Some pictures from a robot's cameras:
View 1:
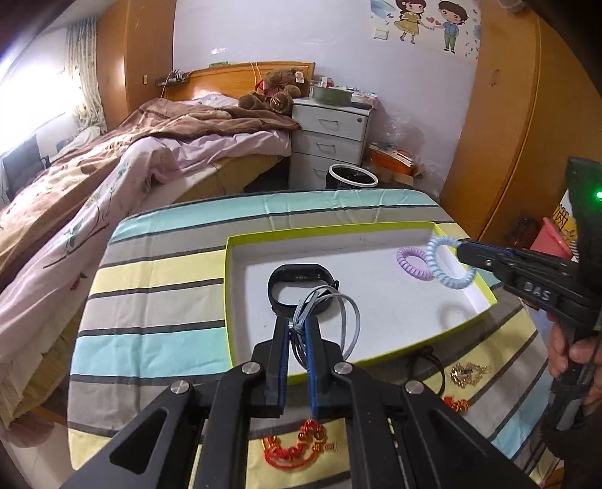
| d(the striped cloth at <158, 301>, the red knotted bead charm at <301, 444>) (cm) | 18.9 |
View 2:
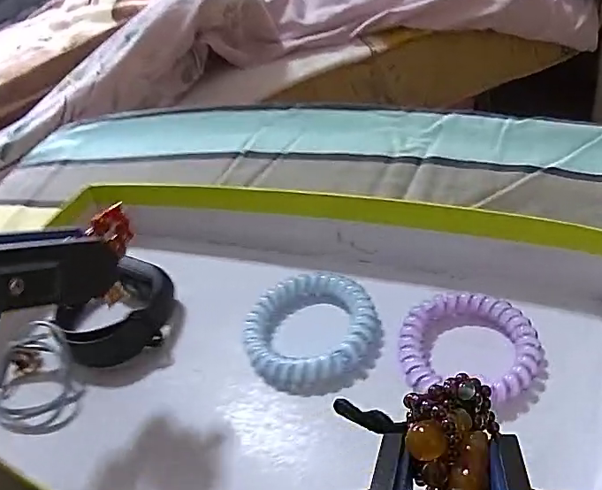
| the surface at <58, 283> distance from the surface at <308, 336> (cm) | 10.1 |
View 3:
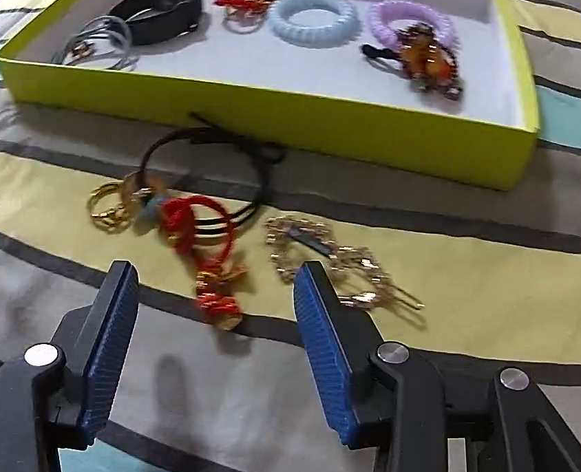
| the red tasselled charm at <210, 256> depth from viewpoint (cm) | 15.5 |
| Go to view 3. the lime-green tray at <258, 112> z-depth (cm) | 16.2 |
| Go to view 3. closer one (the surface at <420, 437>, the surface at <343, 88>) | surface at <420, 437> |
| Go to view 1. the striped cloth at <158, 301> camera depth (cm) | 20.5 |
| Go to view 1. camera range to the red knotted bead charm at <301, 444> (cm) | 12.8 |
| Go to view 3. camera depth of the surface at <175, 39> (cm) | 22.7 |
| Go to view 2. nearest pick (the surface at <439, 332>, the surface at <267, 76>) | surface at <439, 332> |
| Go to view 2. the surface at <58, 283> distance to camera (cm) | 15.5 |
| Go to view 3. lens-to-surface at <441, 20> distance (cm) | 21.4 |
